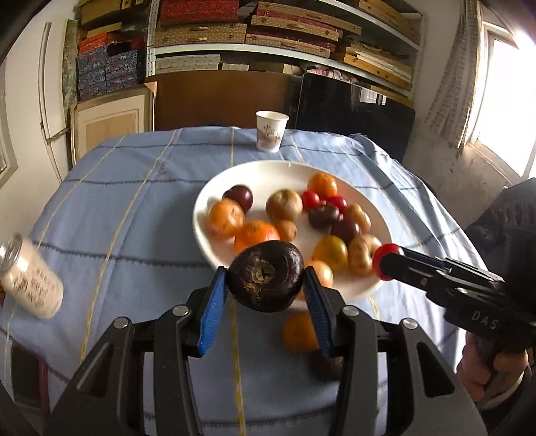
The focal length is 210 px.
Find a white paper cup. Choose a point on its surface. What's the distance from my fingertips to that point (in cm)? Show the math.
Where the fingertips would meet: pixel (264, 275), depth ≈ 13.1 cm
White paper cup: pixel (270, 123), depth ≈ 40.0 cm
Ahead = object depth − fingertip depth = 40.0 − 13.1 = 26.9 cm
Right of the fingertips ≈ 1.3 cm
Down from the fingertips ≈ -24.1 cm
Straight-line distance = √(ahead² + right² + down²) = √(26.9² + 1.3² + (-24.1)²) = 36.1 cm
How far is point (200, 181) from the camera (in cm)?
33.5
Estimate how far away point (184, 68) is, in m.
0.92
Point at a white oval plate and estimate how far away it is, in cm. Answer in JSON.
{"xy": [265, 177], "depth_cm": 33.2}
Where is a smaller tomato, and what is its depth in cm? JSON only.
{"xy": [310, 197], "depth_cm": 28.4}
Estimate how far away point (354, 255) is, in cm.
20.4
